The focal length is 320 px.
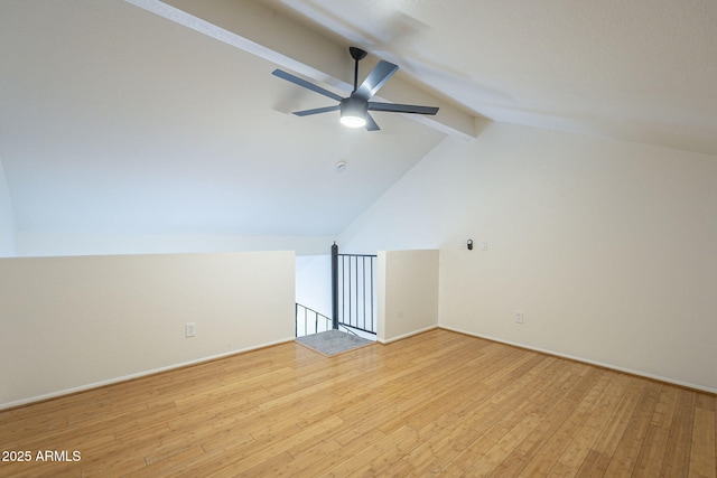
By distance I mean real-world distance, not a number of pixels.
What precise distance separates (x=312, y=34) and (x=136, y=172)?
7.21 ft

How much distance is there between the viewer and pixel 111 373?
2.66 m

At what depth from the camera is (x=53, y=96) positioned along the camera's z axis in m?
2.26

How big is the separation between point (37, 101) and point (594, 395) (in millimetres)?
4788

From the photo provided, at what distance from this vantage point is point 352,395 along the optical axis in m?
2.53

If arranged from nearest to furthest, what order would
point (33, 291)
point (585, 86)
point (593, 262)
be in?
point (585, 86) < point (33, 291) < point (593, 262)

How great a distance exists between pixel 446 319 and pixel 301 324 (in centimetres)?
399

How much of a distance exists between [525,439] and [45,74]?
3.94 m

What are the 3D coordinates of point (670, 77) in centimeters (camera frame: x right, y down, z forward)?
(131, -68, 133)

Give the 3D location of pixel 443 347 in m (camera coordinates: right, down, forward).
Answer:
(0.98, 1.25, 3.66)

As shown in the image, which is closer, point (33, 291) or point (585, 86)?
point (585, 86)

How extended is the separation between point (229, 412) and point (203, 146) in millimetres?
2372

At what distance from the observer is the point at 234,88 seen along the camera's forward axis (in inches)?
105

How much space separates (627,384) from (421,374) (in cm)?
178

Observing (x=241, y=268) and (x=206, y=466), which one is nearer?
(x=206, y=466)

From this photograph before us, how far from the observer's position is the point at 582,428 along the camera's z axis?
7.04 ft

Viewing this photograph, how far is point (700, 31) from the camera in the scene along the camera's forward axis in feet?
3.23

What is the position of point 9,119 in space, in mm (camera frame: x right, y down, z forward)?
(-2551, -876, 2320)

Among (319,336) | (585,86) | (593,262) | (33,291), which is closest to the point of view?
(585,86)

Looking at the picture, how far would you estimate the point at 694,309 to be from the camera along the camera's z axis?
8.77 ft

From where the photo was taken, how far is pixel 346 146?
3.86 m

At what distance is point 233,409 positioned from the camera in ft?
7.65

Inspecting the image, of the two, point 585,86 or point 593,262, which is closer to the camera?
point 585,86
